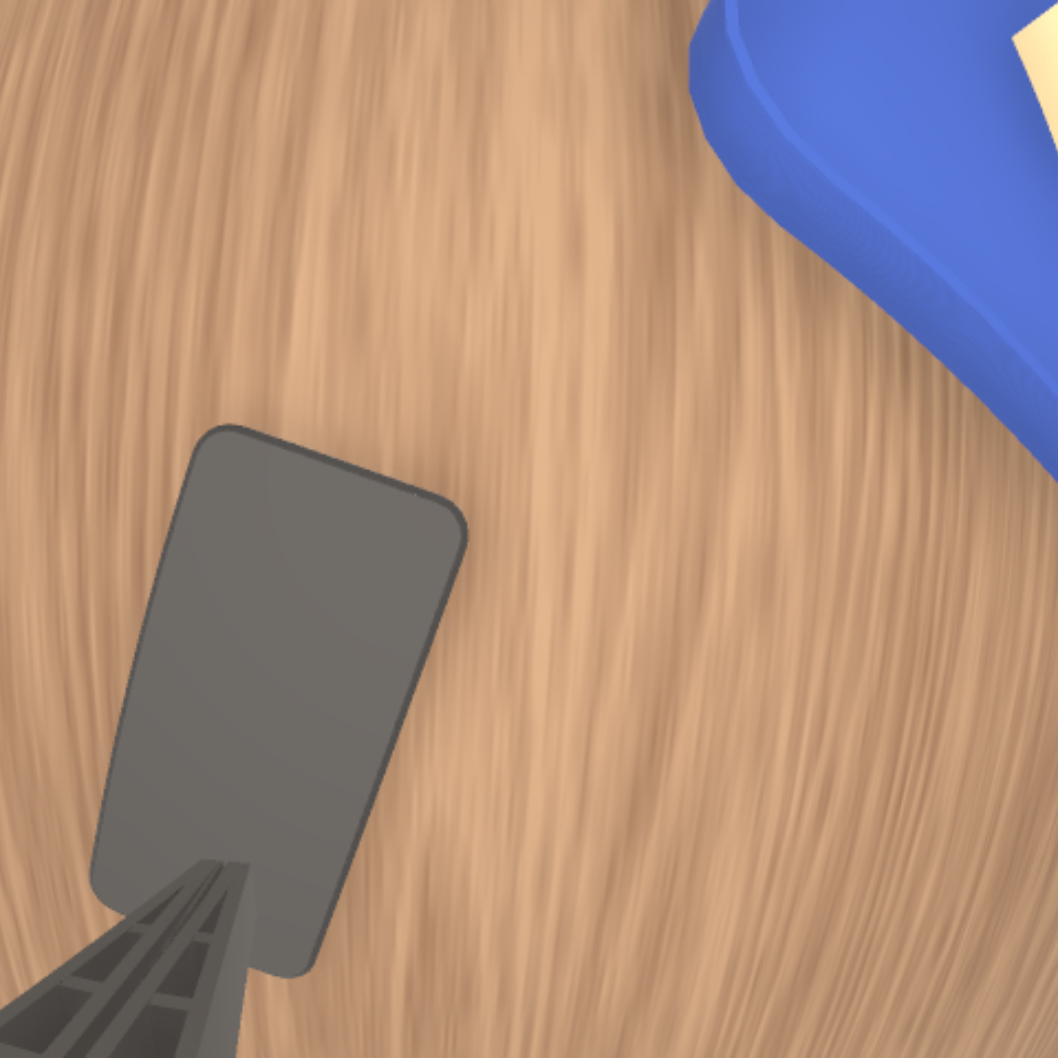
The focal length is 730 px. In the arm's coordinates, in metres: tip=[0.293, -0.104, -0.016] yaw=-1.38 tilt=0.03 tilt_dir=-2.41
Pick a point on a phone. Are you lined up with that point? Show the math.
Phone: pixel (272, 679)
Going straight down, the gripper lands at: (305, 744)
Gap right in the picture: about -0.007 m
Gap up in the picture: about 0.017 m
Picture right, in the arm's axes = (cos(yaw), sin(yaw)) = (cos(-1.38), sin(-1.38)) = (0.190, -0.982)
Picture up, in the arm's axes = (-sin(yaw), cos(yaw)) = (0.982, 0.190)
Move = gap right * picture right + gap up * picture up = -0.007 * (0.190, -0.982) + 0.017 * (0.982, 0.190) = (0.015, 0.010) m
Goal = tip + move = (0.293, -0.104) + (0.015, 0.010) = (0.308, -0.094) m
Length of the move = sqrt(0.015^2 + 0.010^2) = 0.018 m
Lined up (within 0.02 m)? 0.018 < 0.02, so yes
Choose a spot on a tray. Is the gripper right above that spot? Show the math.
Tray: pixel (973, 199)
Going straight down, the gripper lands at: (305, 744)
Gap right in the picture: about 0.206 m
Gap up in the picture: about 0.158 m
Picture right, in the arm's axes = (cos(yaw), sin(yaw)) = (cos(-1.38), sin(-1.38)) = (0.190, -0.982)
Picture up, in the arm's axes = (-sin(yaw), cos(yaw)) = (0.982, 0.190)
Move = gap right * picture right + gap up * picture up = 0.206 * (0.190, -0.982) + 0.158 * (0.982, 0.190) = (0.194, -0.172) m
Goal = tip + move = (0.293, -0.104) + (0.194, -0.172) = (0.487, -0.276) m
Length of the move = sqrt(0.194^2 + (-0.172)^2) = 0.259 m
Lined up (within 0.02 m)? 0.259 >= 0.02, so no
